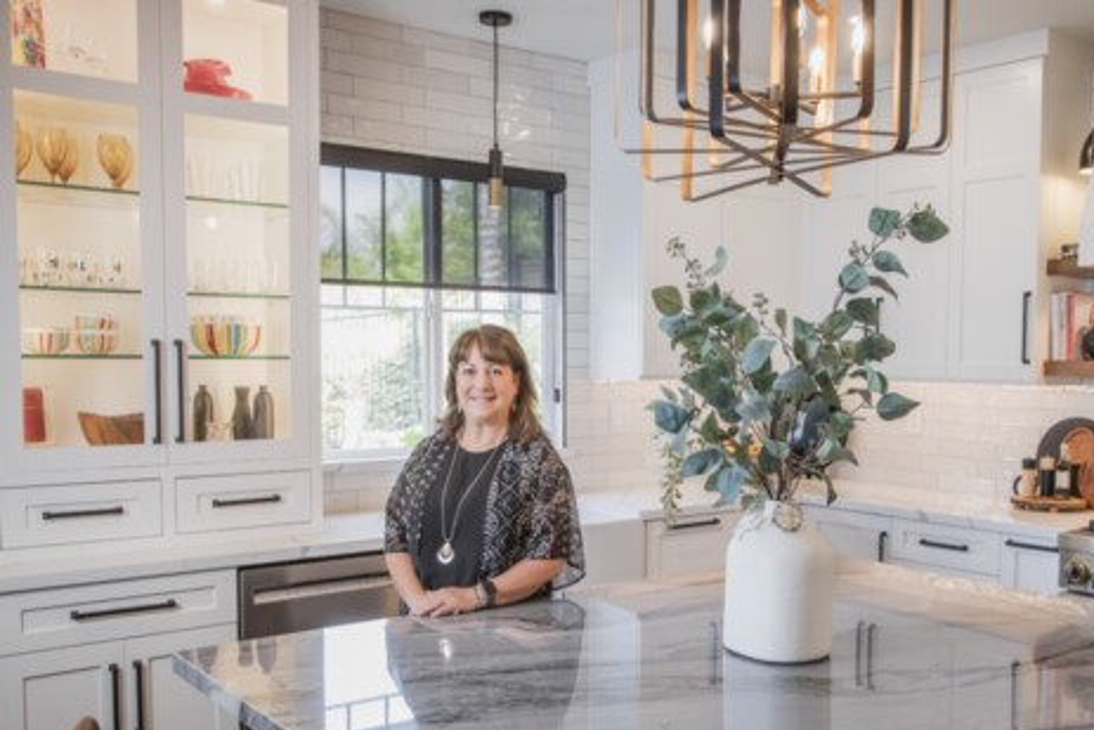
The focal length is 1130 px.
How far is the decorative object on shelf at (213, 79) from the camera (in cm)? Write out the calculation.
Opposite edges: (183, 85), (251, 95)
Actual size ≈ 21.6 cm
Size in pixels = √((251 - 183)² + (95 - 85)²) = 69 px
Depth = focal length × actual size / size in pixels = 1130 × 21.6 / 69 = 353.7 cm
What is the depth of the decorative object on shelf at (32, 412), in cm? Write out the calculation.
Opposite edges: (33, 387), (34, 444)
Actual size ≈ 16.6 cm
Size in pixels = √((34 - 33)² + (444 - 387)²) = 57 px
Depth = focal length × actual size / size in pixels = 1130 × 16.6 / 57 = 329.1 cm
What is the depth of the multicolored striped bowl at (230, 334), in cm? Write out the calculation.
Opposite edges: (190, 336), (262, 336)
Actual size ≈ 23.4 cm
Size in pixels = 262 - 190 = 72 px
Depth = focal length × actual size / size in pixels = 1130 × 23.4 / 72 = 367.2 cm
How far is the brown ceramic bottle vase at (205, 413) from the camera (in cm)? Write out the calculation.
Opposite edges: (202, 384), (204, 441)
Actual size ≈ 18.3 cm
Size in pixels = √((204 - 202)² + (441 - 384)²) = 57 px
Depth = focal length × actual size / size in pixels = 1130 × 18.3 / 57 = 362.8 cm
